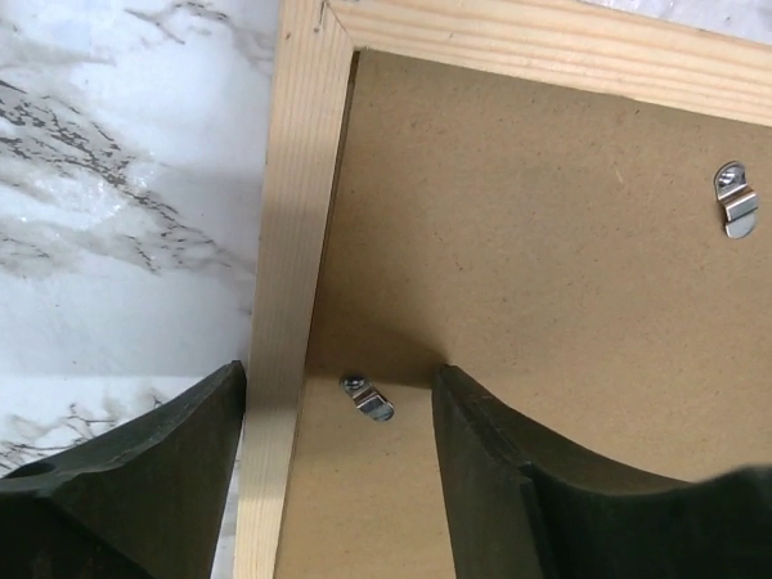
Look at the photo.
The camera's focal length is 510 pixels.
What's the sideways correction so the jaws line up with the pine rail located at (286, 257)? Tell me briefly.
Roughly 1.4 cm left.
How far are the fingers' ends from the small metal clip located at (367, 399)? Tell me briefly.
roughly 1.8 cm
What's the distance from my viewpoint to the pine rail located at (286, 257)? Answer in a sentence.
That's 13.3 cm.
